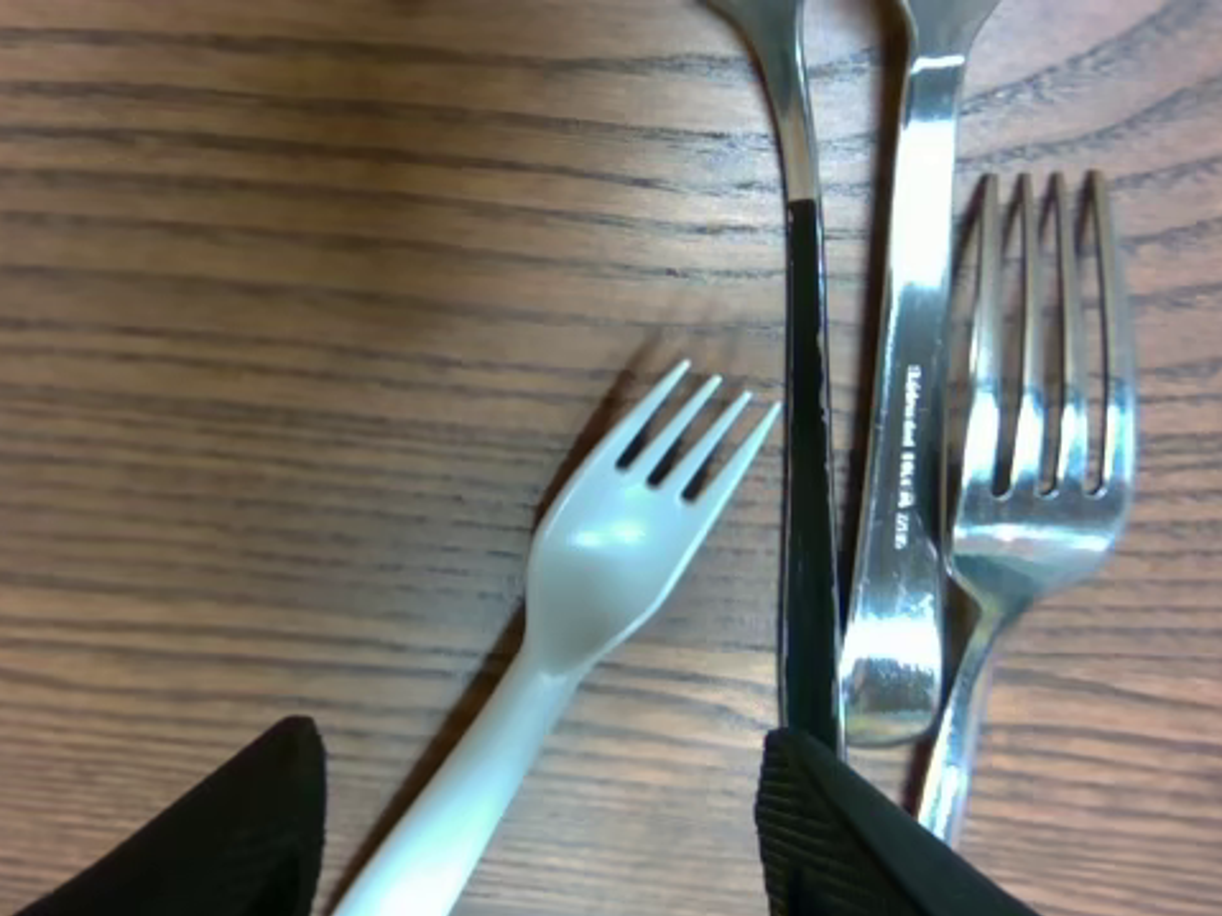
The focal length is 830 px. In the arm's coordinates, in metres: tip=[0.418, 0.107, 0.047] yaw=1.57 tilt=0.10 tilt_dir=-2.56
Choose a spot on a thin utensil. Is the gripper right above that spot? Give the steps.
Thin utensil: at (891, 662)
Spot straight below the gripper: (556, 556)
Error right in the image ≈ 0.059 m
Error up in the image ≈ -0.018 m
Image right, in the arm's axes = (cos(yaw), sin(yaw)) = (cos(1.57), sin(1.57)) = (0.001, 1.000)
Image up, in the arm's axes = (-sin(yaw), cos(yaw)) = (-1.000, 0.001)
Move = error right × image right + error up × image up = 0.059 × (0.001, 1.000) + (-0.018) × (-1.000, 0.001) = (0.018, 0.059) m
New position = tip + move = (0.418, 0.107) + (0.018, 0.059) = (0.436, 0.166) m
Distance to move = √(0.018² + 0.059²) = 0.062 m
Lined up (within 0.02 m)? 0.062 ≥ 0.02, so no
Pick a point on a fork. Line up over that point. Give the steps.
Fork: at (1034, 526)
Spot straight below the gripper: (556, 556)
Error right in the image ≈ 0.073 m
Error up in the image ≈ 0.012 m
Image right, in the arm's axes = (cos(yaw), sin(yaw)) = (cos(1.57), sin(1.57)) = (0.001, 1.000)
Image up, in the arm's axes = (-sin(yaw), cos(yaw)) = (-1.000, 0.001)
Move = error right × image right + error up × image up = 0.073 × (0.001, 1.000) + 0.012 × (-1.000, 0.001) = (-0.012, 0.073) m
New position = tip + move = (0.418, 0.107) + (-0.012, 0.073) = (0.406, 0.180) m
Distance to move = √((-0.012)² + 0.073²) = 0.074 m
Lined up to begin with (within 0.02 m)? 0.074 ≥ 0.02, so no
